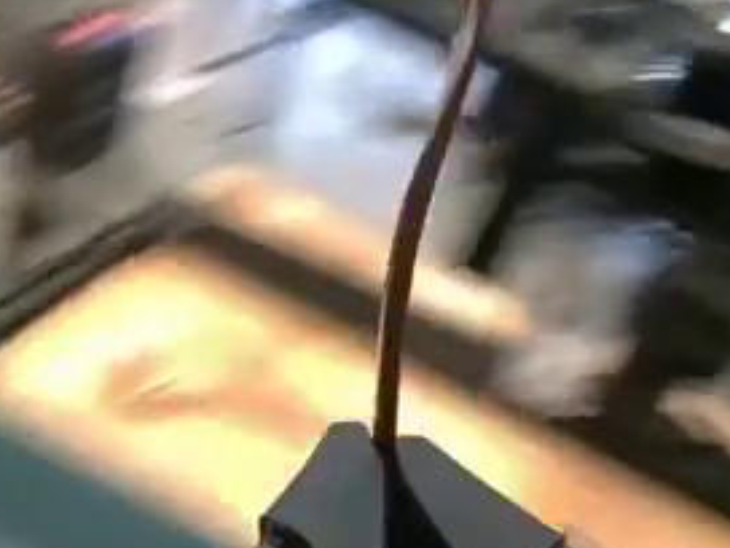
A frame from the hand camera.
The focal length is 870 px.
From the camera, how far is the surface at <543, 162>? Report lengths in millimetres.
~1147 mm
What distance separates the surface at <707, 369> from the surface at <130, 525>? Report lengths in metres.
~0.413 m
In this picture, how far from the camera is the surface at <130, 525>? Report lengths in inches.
~13.1 in
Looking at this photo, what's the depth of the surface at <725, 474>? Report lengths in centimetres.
~62.1 cm
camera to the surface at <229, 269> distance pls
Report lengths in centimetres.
~63.9 cm
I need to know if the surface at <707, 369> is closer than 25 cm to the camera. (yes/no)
No
